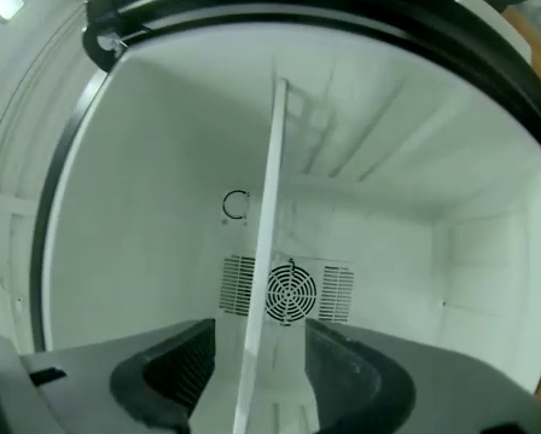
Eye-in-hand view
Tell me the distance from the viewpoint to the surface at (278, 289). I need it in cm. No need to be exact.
Somewhere near 24 cm.

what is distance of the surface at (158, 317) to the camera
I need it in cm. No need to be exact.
Its depth is about 17 cm.

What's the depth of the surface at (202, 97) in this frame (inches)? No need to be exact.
5 in or so.

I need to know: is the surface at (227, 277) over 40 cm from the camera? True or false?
False

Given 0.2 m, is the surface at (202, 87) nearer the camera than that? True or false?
True

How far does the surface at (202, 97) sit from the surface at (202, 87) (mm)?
They're about 11 mm apart.

